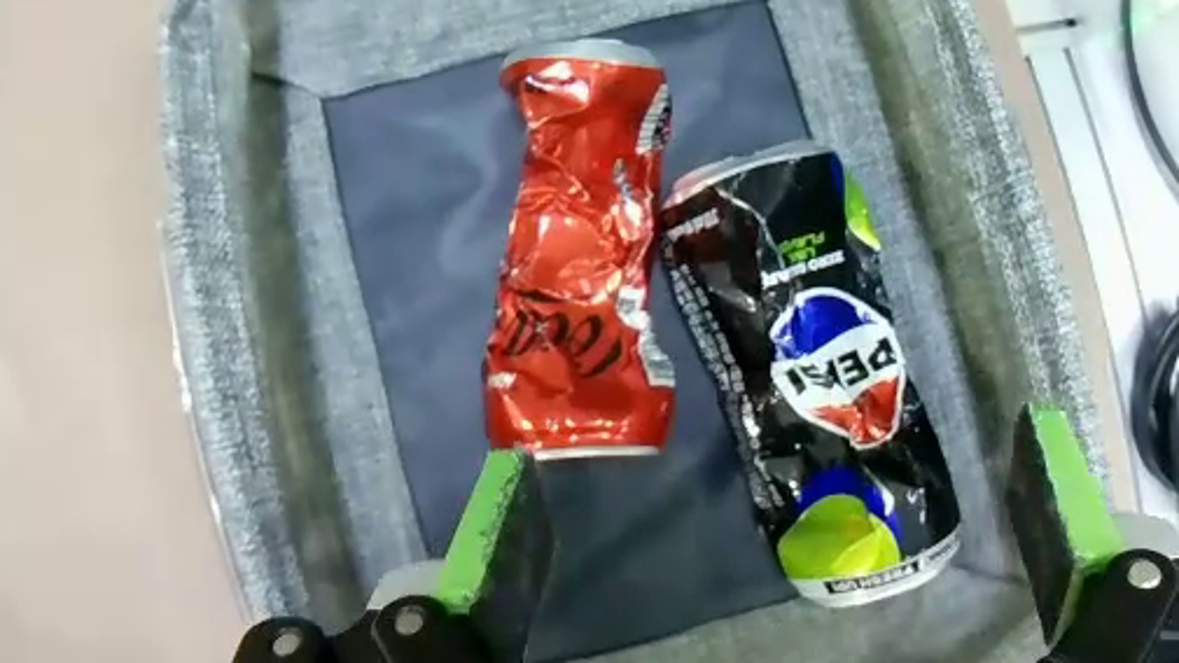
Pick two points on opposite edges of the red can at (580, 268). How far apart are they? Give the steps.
Real span ≈ 11.6 cm
Edge pixels: (580, 40), (580, 456)
Apparent span = 456 - 40 = 416 px
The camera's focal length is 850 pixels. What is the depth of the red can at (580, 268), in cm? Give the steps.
Depth = focal length × real span / apparent span = 850 × 11.6 / 416 = 23.7 cm
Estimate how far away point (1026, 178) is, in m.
0.21
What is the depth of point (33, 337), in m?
0.27
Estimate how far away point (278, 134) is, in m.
0.26
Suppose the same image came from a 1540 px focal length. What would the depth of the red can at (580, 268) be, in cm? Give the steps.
Depth = focal length × real span / apparent span = 1540 × 11.6 / 416 = 42.9 cm
